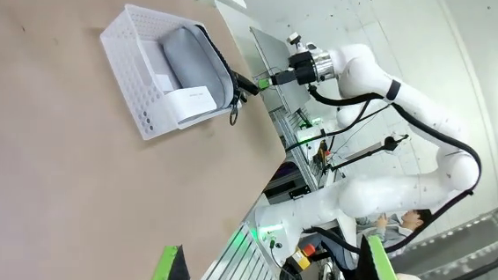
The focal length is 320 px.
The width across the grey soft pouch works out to 9.7 cm.
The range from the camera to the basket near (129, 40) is 43.7 cm.
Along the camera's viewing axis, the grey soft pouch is 62.0 cm out.
